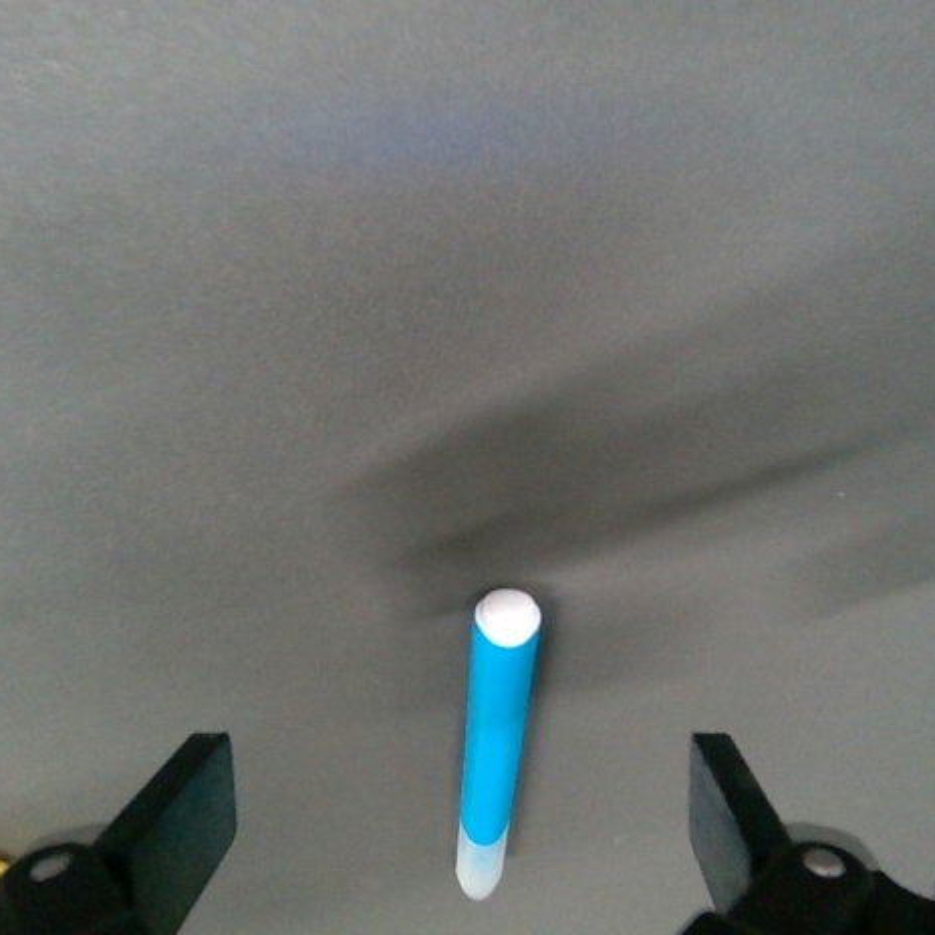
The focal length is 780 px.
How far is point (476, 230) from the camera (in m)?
0.130
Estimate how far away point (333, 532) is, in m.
0.172
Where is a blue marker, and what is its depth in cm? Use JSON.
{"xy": [506, 615], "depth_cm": 17.7}
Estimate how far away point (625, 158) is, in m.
0.122
